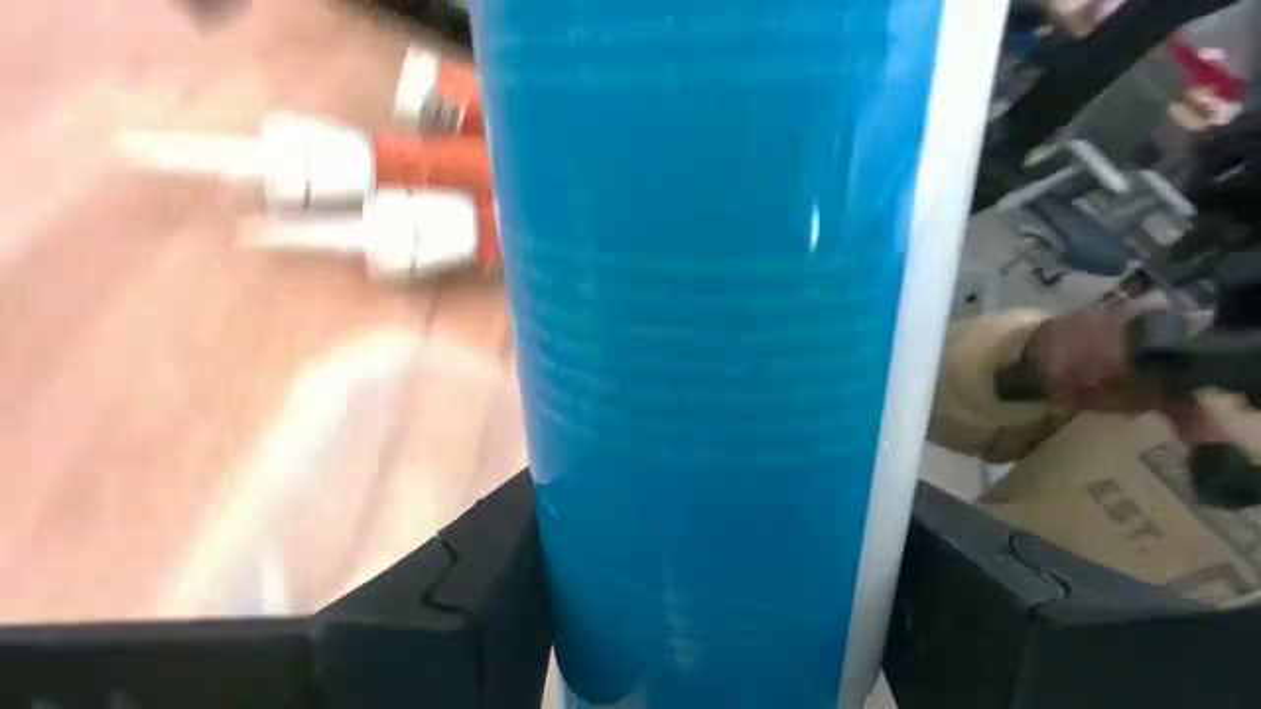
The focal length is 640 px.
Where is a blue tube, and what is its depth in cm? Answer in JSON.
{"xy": [706, 121], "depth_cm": 5.0}
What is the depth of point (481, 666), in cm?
6.2
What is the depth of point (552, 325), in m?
0.06
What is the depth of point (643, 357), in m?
0.06
